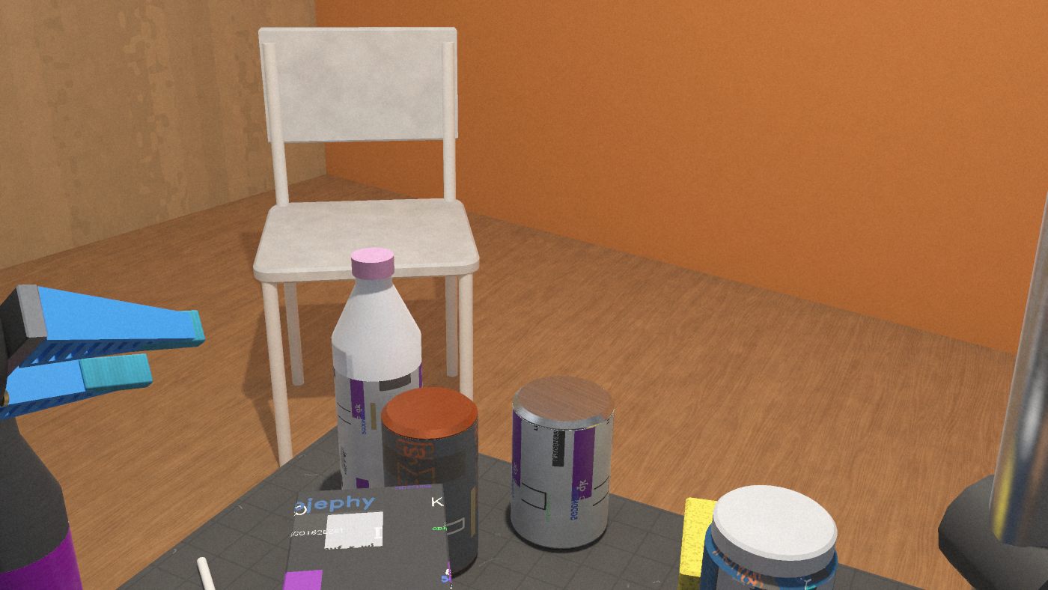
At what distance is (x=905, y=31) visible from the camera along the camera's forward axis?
2482 mm

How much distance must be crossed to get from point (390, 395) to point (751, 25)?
2322mm

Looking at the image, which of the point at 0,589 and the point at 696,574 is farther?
the point at 696,574

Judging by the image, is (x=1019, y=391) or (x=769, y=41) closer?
(x=1019, y=391)

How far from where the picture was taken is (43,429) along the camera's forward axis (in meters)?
2.14

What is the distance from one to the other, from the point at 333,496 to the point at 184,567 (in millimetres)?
312

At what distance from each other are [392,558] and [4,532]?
0.24 meters

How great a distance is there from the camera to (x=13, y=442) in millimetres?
499

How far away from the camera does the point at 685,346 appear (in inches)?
101.63

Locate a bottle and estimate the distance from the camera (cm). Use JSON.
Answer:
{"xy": [371, 365], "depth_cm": 67.4}

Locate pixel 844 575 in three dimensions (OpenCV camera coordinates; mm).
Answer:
(229, 201, 685)

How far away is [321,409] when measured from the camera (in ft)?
7.35

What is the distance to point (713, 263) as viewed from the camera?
9.966 ft

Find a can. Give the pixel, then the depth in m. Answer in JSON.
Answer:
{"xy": [437, 454], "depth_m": 0.629}

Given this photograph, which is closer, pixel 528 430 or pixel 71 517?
pixel 528 430

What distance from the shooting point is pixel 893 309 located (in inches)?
107.64

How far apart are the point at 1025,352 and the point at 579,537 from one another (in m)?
0.34

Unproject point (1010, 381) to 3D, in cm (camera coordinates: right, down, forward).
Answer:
(123.6, 22.0, 243.0)

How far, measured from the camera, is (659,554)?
0.70 metres
